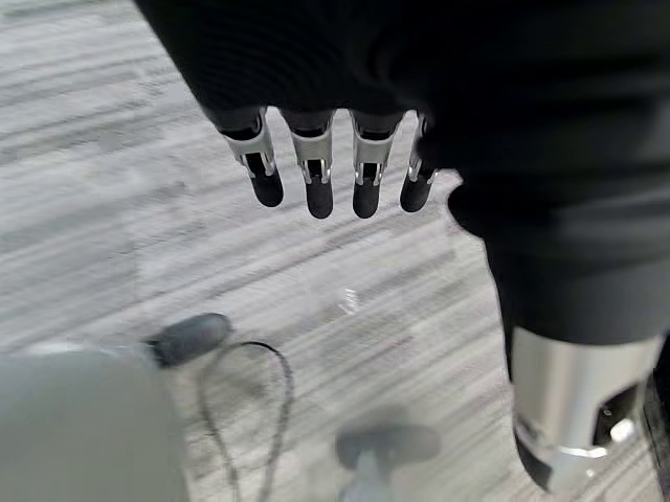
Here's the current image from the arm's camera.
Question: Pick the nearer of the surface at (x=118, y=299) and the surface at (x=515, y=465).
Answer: surface at (x=118, y=299)

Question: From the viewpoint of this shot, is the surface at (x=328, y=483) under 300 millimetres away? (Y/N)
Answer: N

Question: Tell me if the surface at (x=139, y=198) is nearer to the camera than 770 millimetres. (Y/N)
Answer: Y

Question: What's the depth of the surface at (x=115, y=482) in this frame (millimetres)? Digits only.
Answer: 204

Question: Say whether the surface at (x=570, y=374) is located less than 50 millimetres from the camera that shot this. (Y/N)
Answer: N

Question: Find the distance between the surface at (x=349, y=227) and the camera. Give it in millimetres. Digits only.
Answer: 596

